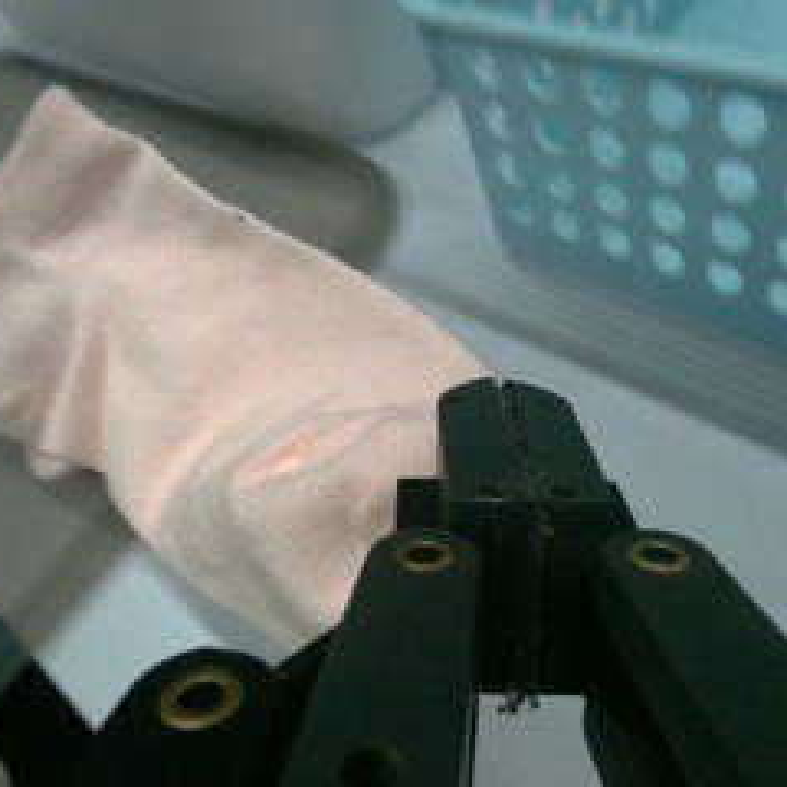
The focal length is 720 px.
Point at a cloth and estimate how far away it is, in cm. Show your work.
Pixel: (191, 362)
Edges: (106, 478), (266, 227)
Size in pixels = sqrt((266 - 106)^2 + (478 - 227)^2) = 298 px
Real size ≈ 7.5 cm
Distance = focal length * real size / size in pixels = 720 * 7.5 / 298 = 18.1 cm
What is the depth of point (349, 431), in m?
0.135
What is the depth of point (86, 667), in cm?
17.9
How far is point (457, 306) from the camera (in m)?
0.217
